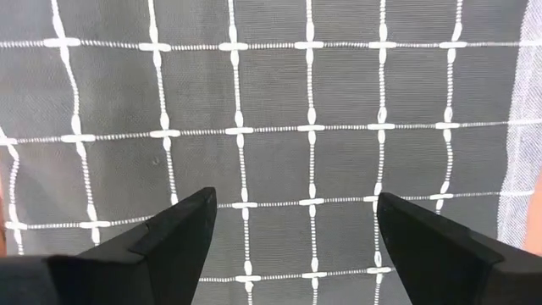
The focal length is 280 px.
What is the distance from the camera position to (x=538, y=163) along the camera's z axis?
12.2 centimetres

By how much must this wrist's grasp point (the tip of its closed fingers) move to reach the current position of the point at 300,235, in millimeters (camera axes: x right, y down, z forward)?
(1, 17, 9)

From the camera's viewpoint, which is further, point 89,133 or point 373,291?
point 373,291

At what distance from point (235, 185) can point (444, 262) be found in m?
0.075

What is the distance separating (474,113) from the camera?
115 millimetres

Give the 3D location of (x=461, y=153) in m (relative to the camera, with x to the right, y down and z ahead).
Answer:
(0.082, 0.000, 0.118)

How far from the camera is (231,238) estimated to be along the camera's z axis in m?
0.117

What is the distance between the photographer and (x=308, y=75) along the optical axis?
0.108m

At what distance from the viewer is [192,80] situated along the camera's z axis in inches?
4.15

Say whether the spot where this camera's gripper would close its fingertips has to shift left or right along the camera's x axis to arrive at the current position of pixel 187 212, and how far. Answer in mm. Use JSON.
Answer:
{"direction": "left", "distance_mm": 36}

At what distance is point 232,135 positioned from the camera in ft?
0.360

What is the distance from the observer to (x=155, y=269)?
0.198 ft

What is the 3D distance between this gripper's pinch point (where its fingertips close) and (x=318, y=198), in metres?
0.011

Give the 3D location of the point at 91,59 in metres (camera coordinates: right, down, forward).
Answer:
(-0.068, -0.035, 0.101)

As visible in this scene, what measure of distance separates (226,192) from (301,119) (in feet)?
0.142

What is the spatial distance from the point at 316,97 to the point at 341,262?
7.5 centimetres

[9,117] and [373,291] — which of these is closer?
[9,117]

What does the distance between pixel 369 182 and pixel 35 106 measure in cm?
13.5

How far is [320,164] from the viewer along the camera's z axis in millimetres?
113

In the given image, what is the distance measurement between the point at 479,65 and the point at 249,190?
108mm

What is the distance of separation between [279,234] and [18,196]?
10.7 centimetres

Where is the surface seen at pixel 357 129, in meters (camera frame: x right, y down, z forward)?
(0.035, -0.010, 0.112)

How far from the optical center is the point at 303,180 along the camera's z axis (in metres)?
0.114

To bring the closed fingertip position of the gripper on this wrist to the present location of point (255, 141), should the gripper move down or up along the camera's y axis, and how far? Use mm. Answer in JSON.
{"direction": "up", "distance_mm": 24}
